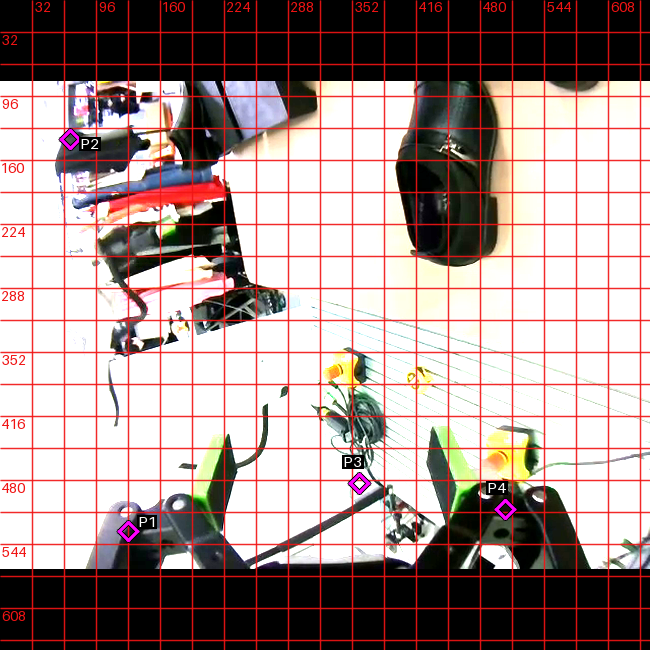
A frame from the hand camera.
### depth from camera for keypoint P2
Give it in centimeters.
About 140.5 cm.

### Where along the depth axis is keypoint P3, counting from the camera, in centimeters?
Roughly 116.5 cm from the viewpoint.

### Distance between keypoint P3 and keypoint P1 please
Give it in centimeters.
118.7 cm

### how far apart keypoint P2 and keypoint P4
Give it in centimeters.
They're about 219.1 cm apart.

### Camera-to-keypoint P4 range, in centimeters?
About 9.0 cm.

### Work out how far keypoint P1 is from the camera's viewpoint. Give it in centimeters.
It's about 8.0 cm away.

